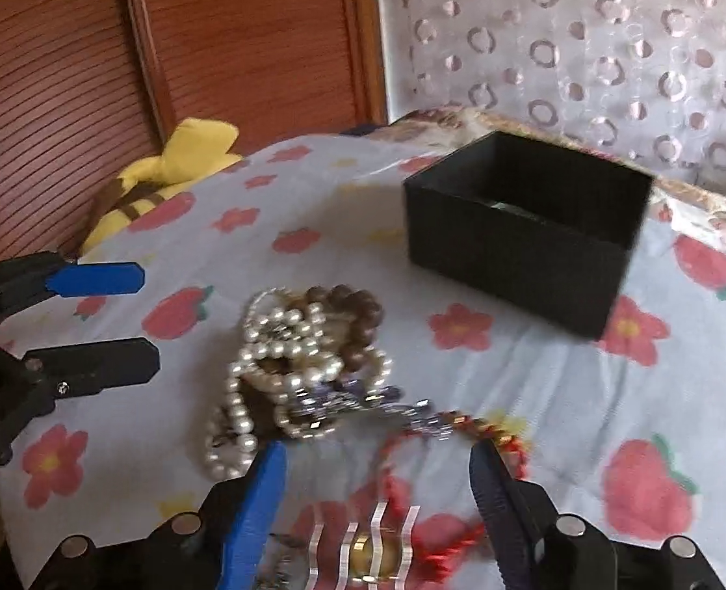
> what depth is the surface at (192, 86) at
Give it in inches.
Estimated at 30.9 in.
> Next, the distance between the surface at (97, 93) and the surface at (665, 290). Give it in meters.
I get 0.971 m.
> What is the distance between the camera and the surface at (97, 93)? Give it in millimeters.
About 633 mm from the camera.
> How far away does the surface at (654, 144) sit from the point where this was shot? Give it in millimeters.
Roughly 1451 mm from the viewpoint.
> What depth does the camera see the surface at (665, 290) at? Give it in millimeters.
Around 210 mm.
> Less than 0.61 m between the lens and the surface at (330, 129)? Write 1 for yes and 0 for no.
0
